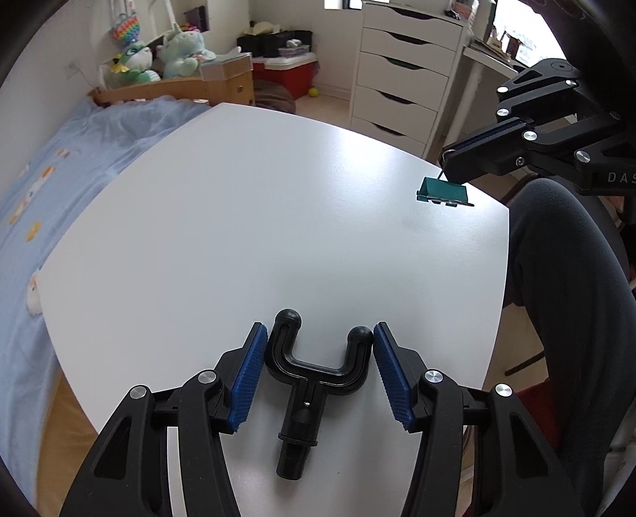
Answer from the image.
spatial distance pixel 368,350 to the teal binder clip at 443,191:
0.088 m.
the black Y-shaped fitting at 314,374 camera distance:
0.103 m.
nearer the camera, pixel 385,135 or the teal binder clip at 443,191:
The teal binder clip at 443,191.
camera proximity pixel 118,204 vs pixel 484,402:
Pixel 484,402.
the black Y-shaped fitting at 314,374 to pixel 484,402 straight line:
0.074 m.
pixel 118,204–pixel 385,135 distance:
0.960 m.
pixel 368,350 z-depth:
0.113 m.
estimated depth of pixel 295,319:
0.120 m.
